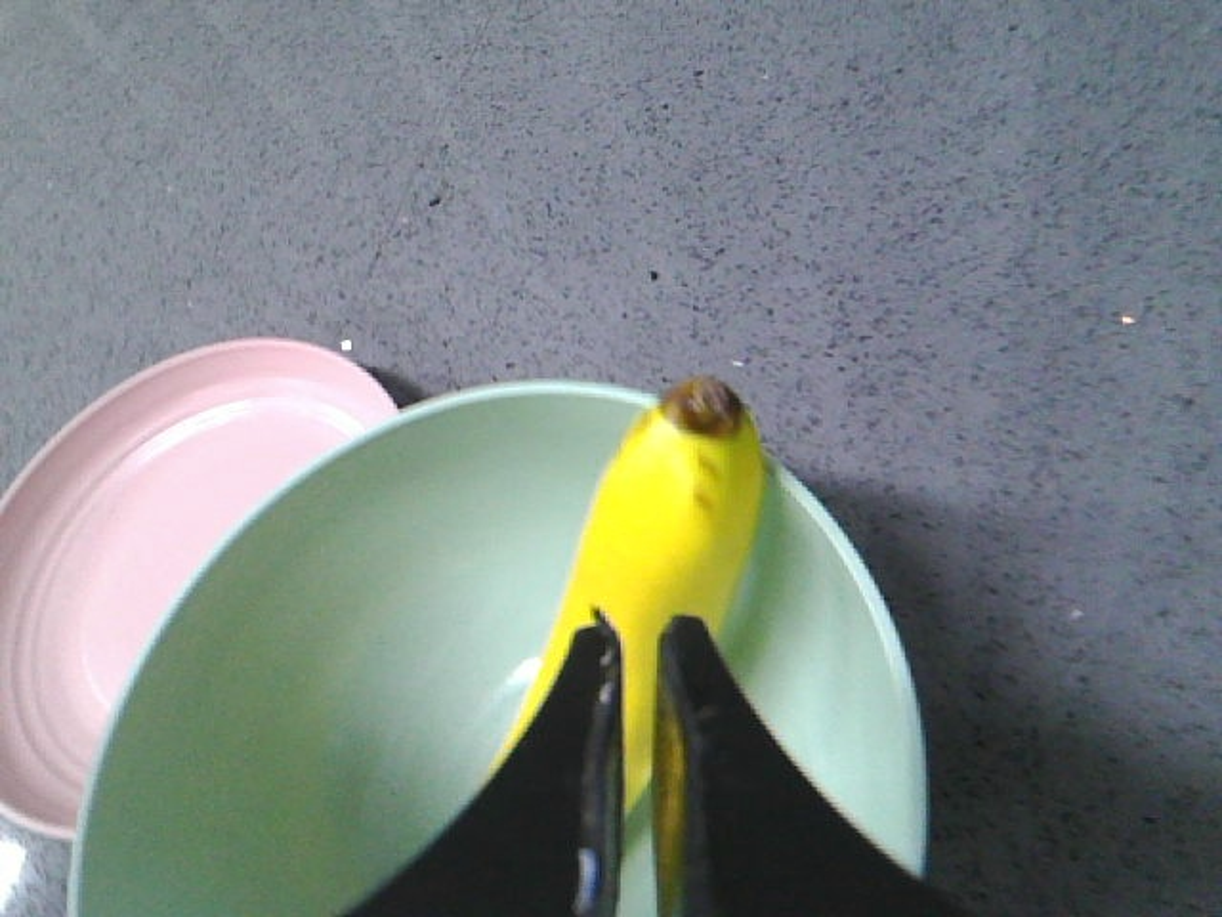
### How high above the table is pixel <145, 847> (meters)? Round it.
About 0.08 metres

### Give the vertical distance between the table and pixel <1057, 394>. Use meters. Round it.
About 0.00 metres

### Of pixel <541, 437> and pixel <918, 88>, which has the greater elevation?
Pixel <541, 437>

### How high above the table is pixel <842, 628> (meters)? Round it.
About 0.08 metres

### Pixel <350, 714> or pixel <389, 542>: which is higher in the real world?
Pixel <389, 542>

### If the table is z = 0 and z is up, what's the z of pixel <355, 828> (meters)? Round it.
About 0.03 metres

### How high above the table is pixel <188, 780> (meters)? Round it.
About 0.07 metres

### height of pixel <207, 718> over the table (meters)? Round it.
About 0.07 metres

